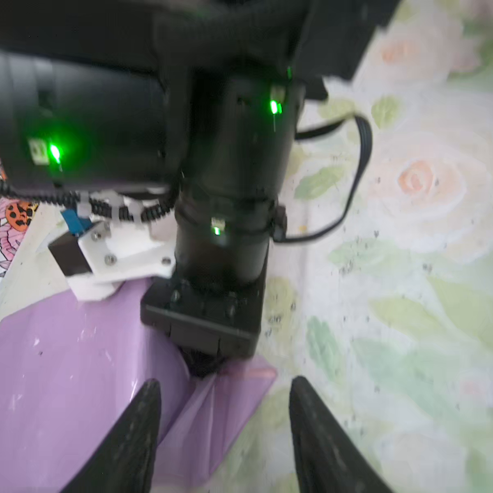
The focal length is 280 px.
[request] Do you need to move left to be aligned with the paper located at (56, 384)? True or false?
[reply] true
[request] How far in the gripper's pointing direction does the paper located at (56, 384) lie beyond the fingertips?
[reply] Still 79 millimeters.
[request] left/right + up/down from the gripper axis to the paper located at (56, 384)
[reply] It's 125 millimeters left and 97 millimeters down.
